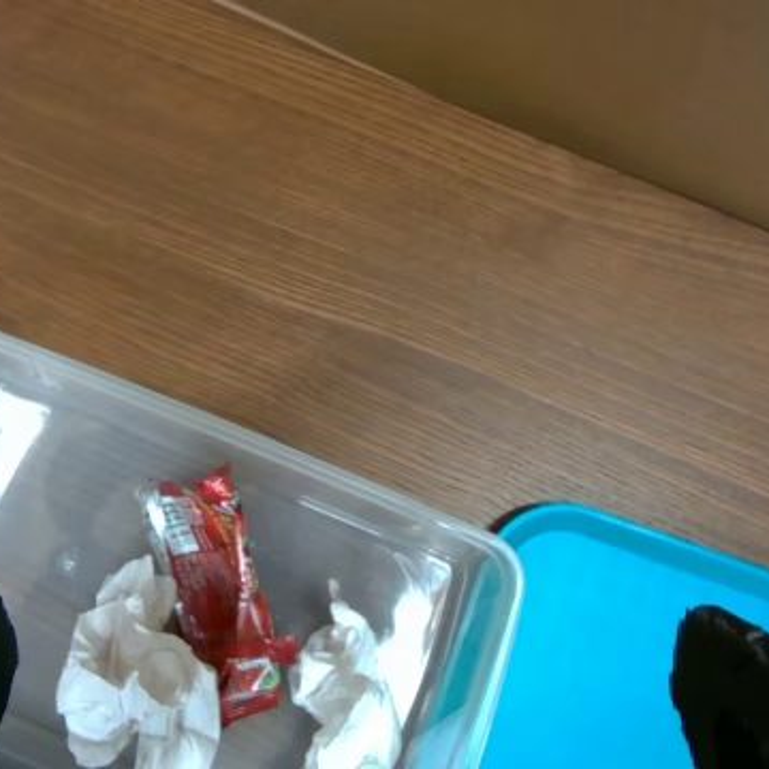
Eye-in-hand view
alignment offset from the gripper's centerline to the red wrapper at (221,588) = left: 6.4 centimetres, then down: 17.6 centimetres
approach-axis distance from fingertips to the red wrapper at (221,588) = 20.1 centimetres
